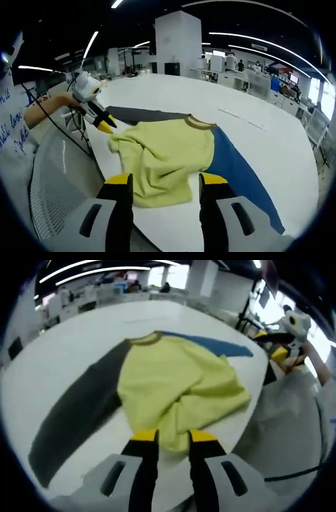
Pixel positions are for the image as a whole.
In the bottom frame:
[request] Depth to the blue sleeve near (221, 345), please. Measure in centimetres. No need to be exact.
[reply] 41
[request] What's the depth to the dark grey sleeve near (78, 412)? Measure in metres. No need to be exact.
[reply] 0.15
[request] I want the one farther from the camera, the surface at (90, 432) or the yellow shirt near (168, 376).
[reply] yellow shirt near (168, 376)
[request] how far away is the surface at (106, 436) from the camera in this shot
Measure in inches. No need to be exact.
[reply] 5
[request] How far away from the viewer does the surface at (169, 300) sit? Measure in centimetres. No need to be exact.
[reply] 206
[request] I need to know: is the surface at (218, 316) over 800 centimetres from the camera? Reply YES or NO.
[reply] NO.
